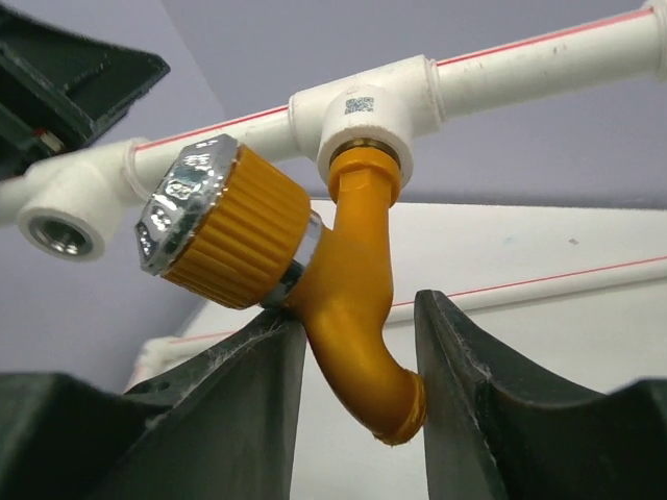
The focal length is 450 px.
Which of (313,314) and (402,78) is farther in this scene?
(402,78)

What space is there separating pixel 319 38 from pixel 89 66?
0.431 meters

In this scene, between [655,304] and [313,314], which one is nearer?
[313,314]

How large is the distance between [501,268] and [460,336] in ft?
1.707

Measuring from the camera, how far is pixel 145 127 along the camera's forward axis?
687 millimetres

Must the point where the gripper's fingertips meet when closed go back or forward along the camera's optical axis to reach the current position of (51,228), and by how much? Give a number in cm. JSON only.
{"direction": "forward", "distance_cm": 7.6}

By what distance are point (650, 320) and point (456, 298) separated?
215 mm

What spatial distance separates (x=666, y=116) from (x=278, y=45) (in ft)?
1.698

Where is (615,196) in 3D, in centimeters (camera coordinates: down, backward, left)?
(-7.3, -57.9, -38.4)

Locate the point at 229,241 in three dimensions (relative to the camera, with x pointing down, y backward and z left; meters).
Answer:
(-0.002, -0.099, 0.022)

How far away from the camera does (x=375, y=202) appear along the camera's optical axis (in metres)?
0.141

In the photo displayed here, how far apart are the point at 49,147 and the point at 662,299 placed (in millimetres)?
578

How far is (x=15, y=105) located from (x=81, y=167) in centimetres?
5.2

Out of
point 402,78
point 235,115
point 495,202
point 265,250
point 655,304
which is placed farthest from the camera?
point 235,115

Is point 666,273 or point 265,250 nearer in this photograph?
point 265,250

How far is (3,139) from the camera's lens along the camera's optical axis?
0.237 m

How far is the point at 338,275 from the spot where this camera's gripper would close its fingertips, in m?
0.040

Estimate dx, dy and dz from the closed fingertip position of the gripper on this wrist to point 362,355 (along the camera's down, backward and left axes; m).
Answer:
(0.007, 0.044, 0.002)

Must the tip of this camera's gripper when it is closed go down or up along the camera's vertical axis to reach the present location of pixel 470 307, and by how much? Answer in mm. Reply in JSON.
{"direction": "down", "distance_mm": 55}

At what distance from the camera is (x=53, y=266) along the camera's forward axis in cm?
59.8

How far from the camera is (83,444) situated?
0.034m

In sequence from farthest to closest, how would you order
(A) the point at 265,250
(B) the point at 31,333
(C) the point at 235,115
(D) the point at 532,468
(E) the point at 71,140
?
1. (C) the point at 235,115
2. (B) the point at 31,333
3. (E) the point at 71,140
4. (A) the point at 265,250
5. (D) the point at 532,468

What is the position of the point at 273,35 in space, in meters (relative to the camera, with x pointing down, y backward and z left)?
(-0.310, -0.655, 0.085)

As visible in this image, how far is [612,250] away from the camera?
541 millimetres

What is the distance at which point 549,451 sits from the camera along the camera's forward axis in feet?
0.157

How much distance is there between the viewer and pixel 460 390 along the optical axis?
77 millimetres

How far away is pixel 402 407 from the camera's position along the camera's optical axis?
4.13 inches
